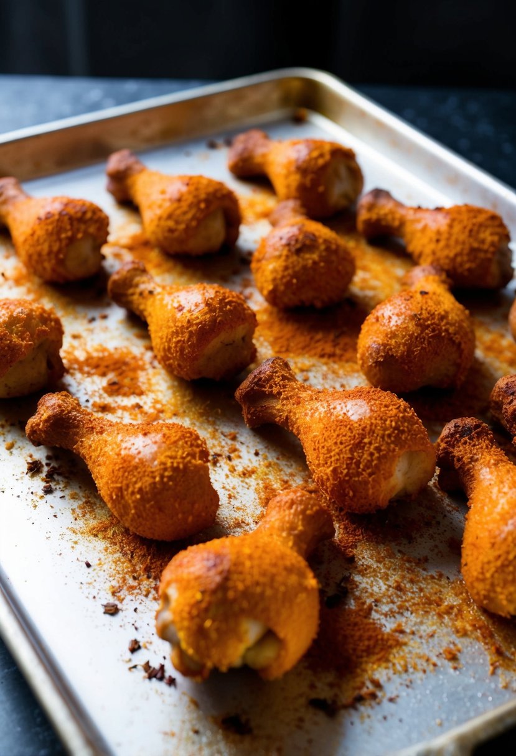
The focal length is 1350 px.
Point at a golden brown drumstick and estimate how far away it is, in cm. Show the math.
Location: (344, 436)
Edges: (246, 380), (426, 482)
Size in the image = √((426 - 246)² + (482 - 380)²) = 207 px
Real size ≈ 10.5 cm
Distance from the camera = focal length × real size / size in the image = 1350 × 10.5 / 207 = 68.5 cm
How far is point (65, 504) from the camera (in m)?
0.69
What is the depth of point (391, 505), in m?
0.70
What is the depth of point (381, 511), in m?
0.69
